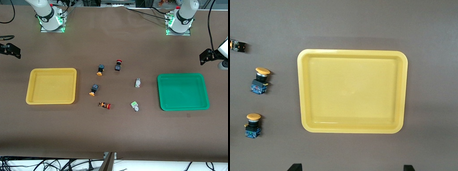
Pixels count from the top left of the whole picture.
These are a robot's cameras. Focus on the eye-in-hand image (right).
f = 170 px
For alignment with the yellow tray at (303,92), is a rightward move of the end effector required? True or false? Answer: false
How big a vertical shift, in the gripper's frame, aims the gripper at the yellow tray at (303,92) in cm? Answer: A correction of 5.9 cm up.
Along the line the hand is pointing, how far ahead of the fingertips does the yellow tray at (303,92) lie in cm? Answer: The yellow tray at (303,92) is 38.3 cm ahead.
